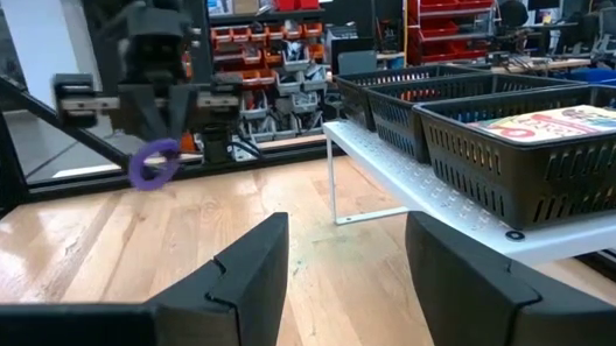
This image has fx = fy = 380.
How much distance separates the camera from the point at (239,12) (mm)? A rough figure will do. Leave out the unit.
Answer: 2202
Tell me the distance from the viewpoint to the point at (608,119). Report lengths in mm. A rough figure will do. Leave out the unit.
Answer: 222
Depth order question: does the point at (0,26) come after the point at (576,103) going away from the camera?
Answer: Yes
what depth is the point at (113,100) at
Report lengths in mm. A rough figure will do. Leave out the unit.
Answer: 367
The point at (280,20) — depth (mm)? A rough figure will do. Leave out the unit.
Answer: 2226
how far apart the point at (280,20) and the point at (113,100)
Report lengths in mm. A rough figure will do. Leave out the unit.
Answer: 2041
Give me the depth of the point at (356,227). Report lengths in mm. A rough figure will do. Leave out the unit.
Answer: 503
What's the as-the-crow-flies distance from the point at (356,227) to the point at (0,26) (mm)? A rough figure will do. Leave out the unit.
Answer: 5412
